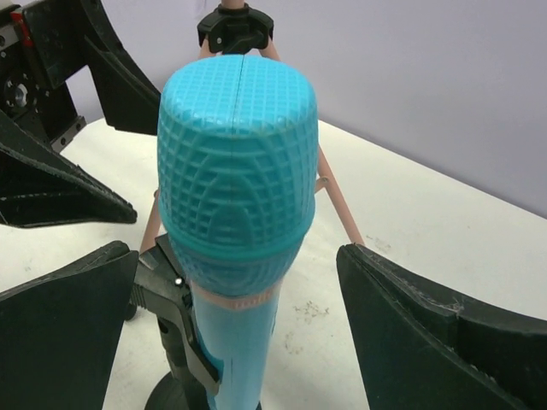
farther one between the microphone at (x=238, y=171) and the point at (x=508, y=216) - the point at (x=508, y=216)
est. distance the microphone at (x=238, y=171) to the point at (x=202, y=129) - 11 millimeters
the point at (x=252, y=98) distance from lens - 78 millimeters
distance camera to the point at (x=378, y=192) - 588 millimeters
the point at (x=202, y=129) depth from viewpoint - 74 millimeters
far object the point at (x=481, y=114) vs the point at (x=201, y=358) - the point at (x=481, y=114)
